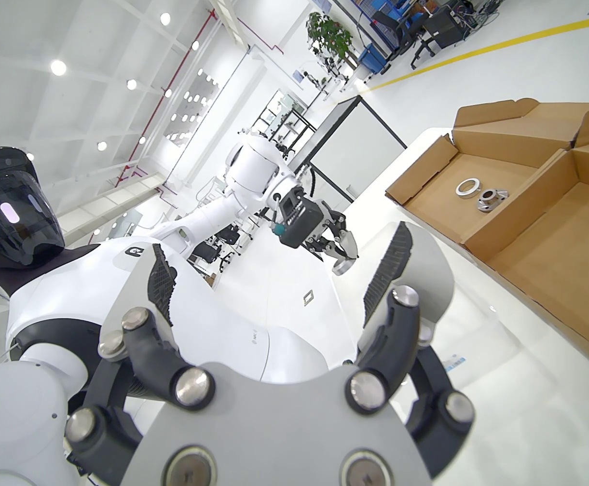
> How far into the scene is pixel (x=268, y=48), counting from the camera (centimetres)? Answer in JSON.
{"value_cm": 510.7}
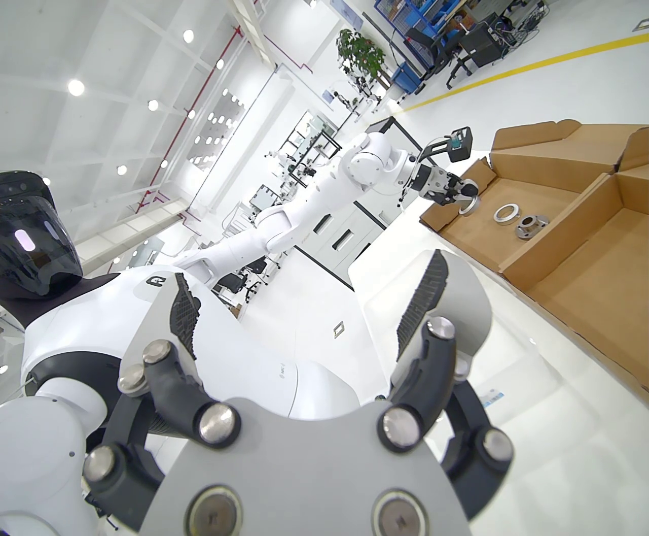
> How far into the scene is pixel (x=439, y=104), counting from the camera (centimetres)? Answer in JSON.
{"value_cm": 336.1}
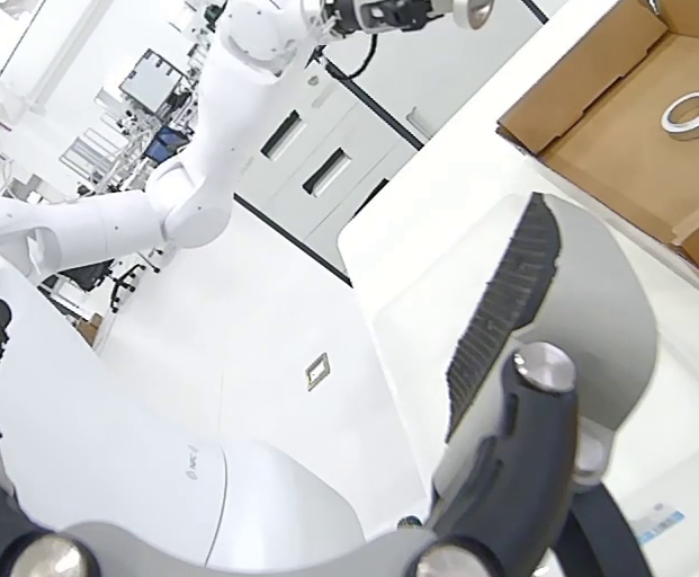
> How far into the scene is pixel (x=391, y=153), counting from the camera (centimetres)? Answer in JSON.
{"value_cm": 118.4}
